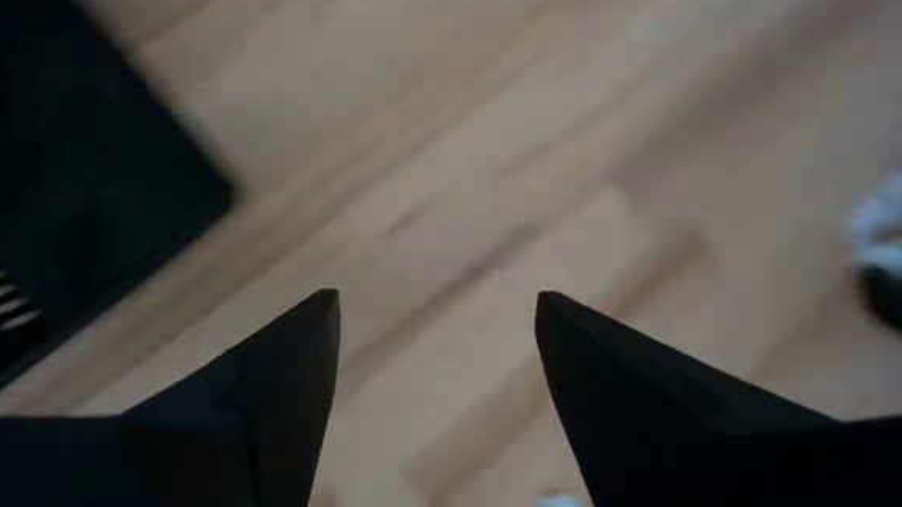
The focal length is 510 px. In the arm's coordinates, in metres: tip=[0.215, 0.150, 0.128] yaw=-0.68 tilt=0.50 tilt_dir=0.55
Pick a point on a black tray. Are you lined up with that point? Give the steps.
Black tray: at (36, 177)
Where the gripper would land: (373, 302)
Offset right in the picture ≈ -0.144 m
Offset up in the picture ≈ 0.053 m
Picture right, in the arm's axes = (cos(yaw), sin(yaw)) = (cos(-0.68), sin(-0.68)) = (0.778, -0.629)
Picture up, in the arm's axes = (-sin(yaw), cos(yaw)) = (0.629, 0.778)
Move = offset right · picture right + offset up · picture up = -0.144 · (0.778, -0.629) + 0.053 · (0.629, 0.778) = (-0.079, 0.132) m
New position = tip + move = (0.215, 0.150) + (-0.079, 0.132) = (0.136, 0.282) m
Length of the move = √((-0.079)² + 0.132²) = 0.154 m
Lined up (within 0.02 m)? 0.154 ≥ 0.02, so no
